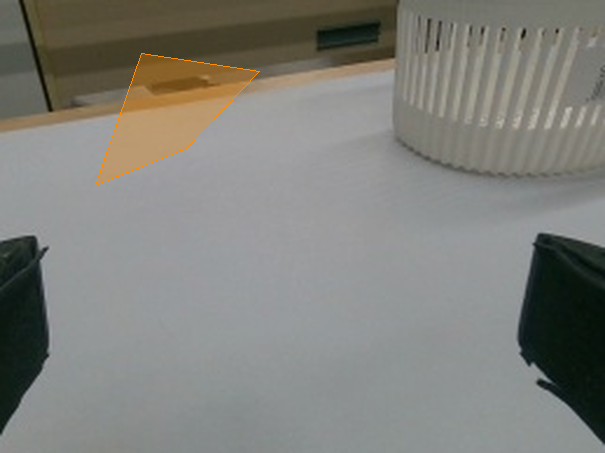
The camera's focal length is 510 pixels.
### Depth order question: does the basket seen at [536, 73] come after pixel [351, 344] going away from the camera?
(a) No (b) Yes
b

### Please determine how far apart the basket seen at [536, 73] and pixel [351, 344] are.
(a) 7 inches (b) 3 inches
a

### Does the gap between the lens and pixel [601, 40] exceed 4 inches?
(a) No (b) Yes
b

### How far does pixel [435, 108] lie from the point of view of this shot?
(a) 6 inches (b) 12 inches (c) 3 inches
b

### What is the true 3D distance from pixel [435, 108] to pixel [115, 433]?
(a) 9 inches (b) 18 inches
a

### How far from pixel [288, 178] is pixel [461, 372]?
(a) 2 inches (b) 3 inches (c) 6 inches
c

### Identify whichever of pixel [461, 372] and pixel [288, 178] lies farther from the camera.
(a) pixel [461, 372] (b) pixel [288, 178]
b

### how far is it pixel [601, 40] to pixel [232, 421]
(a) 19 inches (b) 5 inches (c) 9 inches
c

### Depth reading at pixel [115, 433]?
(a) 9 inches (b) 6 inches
b

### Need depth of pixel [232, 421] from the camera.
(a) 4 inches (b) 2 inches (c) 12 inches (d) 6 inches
d

